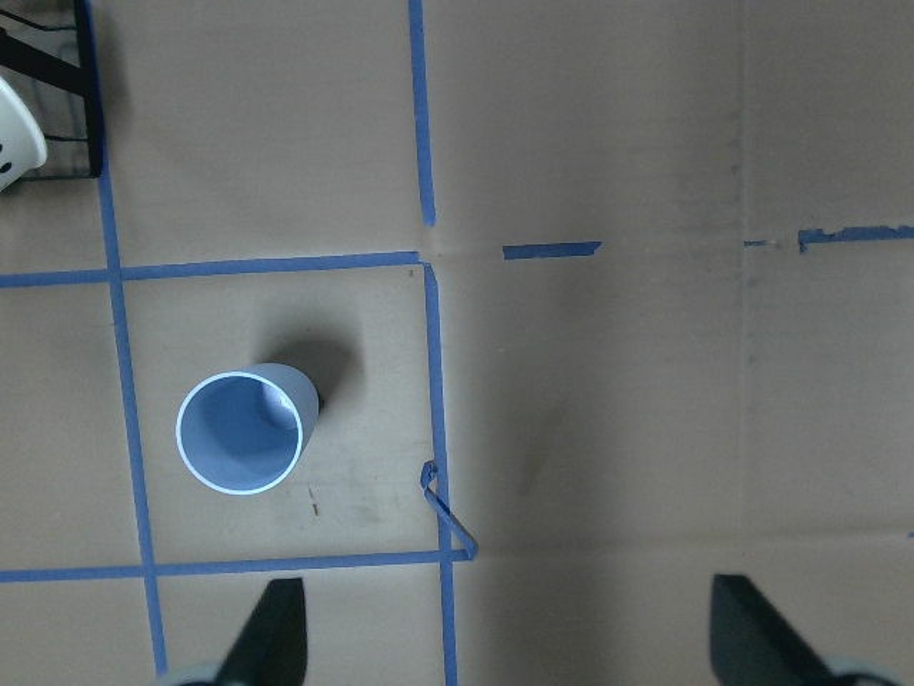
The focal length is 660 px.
Query: Compute the distance from the fingertips to the cup at (246, 420).
A: 15 inches
B: 8 inches
C: 27 inches
D: 50 inches
Result: A: 15 inches
